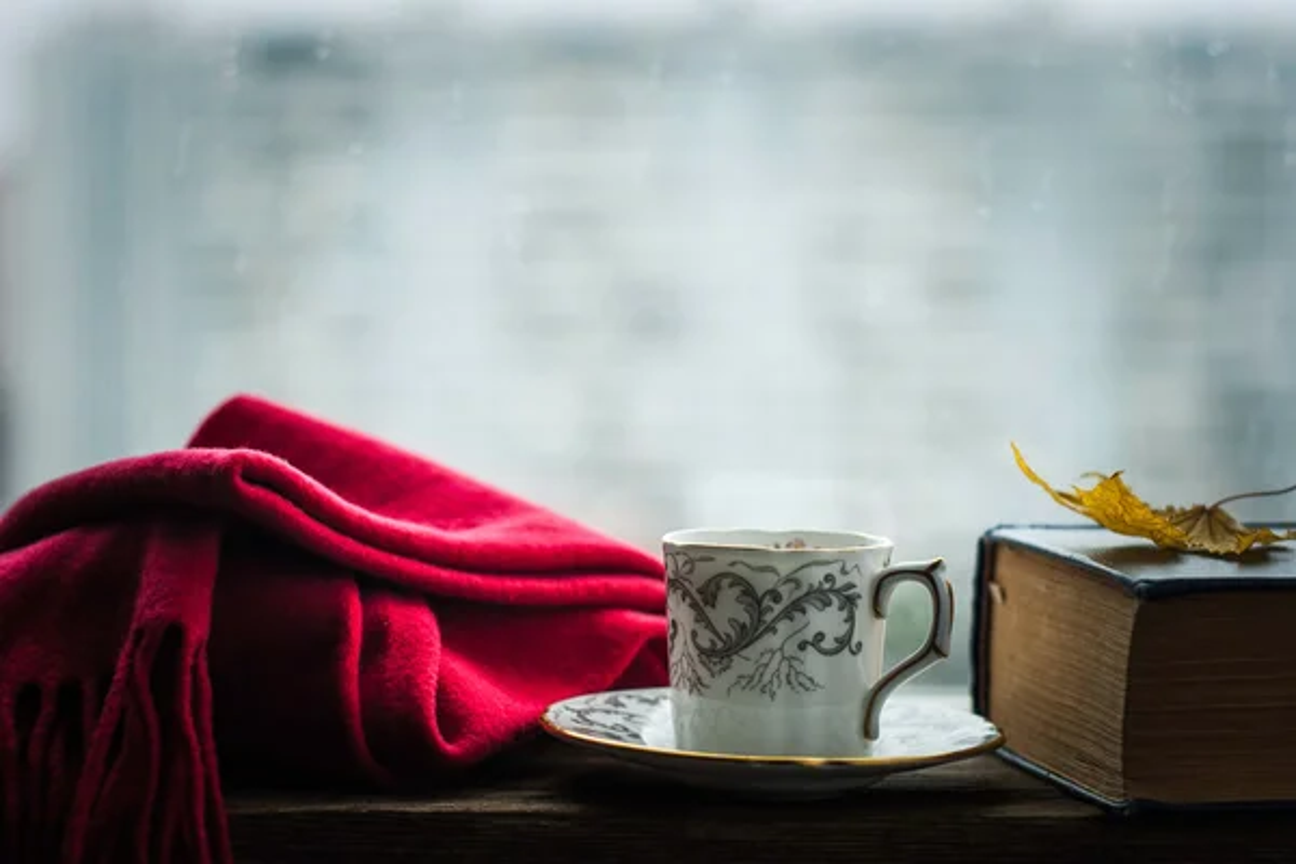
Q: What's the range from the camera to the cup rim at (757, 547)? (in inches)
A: 26.2 inches
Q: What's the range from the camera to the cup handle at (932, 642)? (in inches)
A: 26.0 inches
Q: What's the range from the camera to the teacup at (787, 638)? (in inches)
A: 25.8 inches
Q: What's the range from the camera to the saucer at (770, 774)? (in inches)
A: 25.2 inches
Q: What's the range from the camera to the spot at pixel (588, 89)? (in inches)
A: 33.6 inches
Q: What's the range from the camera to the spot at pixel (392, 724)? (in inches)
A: 25.5 inches
